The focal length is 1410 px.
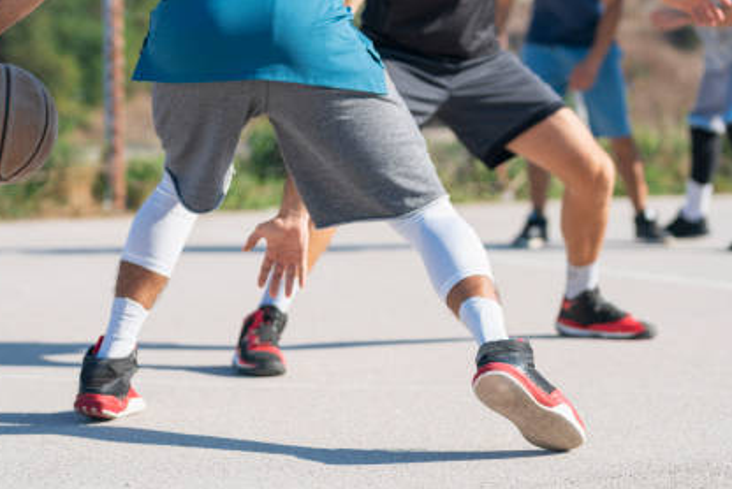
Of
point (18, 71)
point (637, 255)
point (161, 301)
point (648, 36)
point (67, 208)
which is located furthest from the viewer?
point (648, 36)

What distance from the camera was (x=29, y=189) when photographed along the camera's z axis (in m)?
11.0

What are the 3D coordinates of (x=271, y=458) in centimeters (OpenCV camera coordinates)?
(-25, 56, 375)

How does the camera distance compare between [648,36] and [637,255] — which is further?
[648,36]

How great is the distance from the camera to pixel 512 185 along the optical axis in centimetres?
1222

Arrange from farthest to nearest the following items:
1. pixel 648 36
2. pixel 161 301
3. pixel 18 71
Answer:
pixel 648 36, pixel 161 301, pixel 18 71

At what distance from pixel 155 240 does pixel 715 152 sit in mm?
5396

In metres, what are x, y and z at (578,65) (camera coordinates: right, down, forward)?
(1.24, -1.04, 8.15)

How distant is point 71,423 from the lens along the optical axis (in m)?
4.22

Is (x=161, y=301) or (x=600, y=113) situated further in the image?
(x=600, y=113)

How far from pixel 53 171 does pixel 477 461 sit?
25.9 feet

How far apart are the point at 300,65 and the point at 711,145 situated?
18.2 ft

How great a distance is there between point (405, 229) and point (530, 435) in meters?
0.65

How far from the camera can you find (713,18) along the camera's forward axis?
15.9 ft

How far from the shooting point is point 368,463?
144 inches

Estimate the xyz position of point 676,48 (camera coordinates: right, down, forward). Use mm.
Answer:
(8908, -5627, 39999)

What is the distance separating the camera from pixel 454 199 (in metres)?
11.9

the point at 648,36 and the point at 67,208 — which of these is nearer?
the point at 67,208

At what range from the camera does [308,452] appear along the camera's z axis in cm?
380

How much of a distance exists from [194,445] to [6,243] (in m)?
5.66

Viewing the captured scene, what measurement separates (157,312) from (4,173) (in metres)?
2.25

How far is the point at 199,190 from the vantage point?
155 inches

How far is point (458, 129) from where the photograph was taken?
514 centimetres
